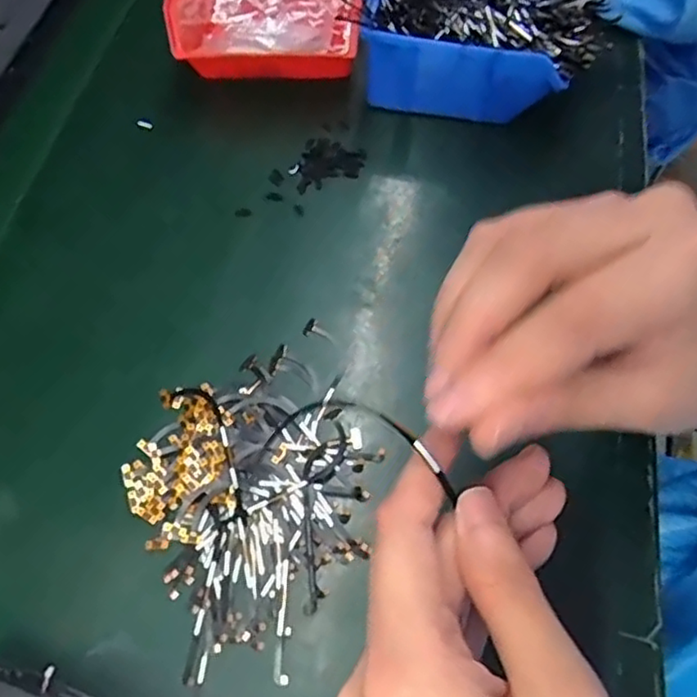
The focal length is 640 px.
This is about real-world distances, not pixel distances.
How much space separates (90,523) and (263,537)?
87 millimetres

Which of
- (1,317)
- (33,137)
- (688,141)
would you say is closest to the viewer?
(1,317)

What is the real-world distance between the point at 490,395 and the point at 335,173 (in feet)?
0.94

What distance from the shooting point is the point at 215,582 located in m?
0.31

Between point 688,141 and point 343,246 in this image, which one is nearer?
point 343,246

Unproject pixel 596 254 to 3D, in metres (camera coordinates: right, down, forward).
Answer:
(0.064, -0.024, 0.164)

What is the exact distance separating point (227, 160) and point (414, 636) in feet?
1.14

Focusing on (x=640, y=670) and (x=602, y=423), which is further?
(x=640, y=670)

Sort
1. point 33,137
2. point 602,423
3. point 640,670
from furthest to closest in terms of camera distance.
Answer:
point 33,137, point 640,670, point 602,423

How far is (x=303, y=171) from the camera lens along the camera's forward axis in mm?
413

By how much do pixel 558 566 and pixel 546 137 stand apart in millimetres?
267

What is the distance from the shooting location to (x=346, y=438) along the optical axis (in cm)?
33.7

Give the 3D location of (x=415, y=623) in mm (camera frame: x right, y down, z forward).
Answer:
(15, 61, 147)

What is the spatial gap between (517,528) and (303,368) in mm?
181

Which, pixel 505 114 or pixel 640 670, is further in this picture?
pixel 505 114

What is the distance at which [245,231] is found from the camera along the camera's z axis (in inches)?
15.56

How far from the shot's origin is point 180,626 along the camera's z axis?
0.30 metres

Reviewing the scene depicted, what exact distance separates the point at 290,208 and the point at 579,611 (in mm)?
272

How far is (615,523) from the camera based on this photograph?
0.32 m

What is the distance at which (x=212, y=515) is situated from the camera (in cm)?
31.8

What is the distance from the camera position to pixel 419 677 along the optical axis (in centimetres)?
14.2

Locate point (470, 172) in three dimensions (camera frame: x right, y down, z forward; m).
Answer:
(0.087, -0.126, 0.450)

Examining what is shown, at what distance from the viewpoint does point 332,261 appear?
0.40m
